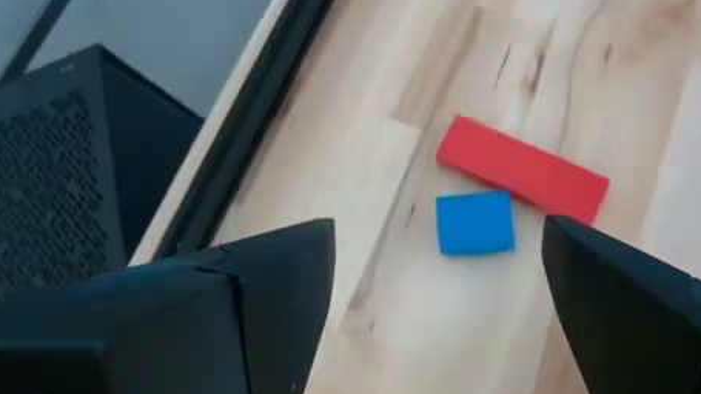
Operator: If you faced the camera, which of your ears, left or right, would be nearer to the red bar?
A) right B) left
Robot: B
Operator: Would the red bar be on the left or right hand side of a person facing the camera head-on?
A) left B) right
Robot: A
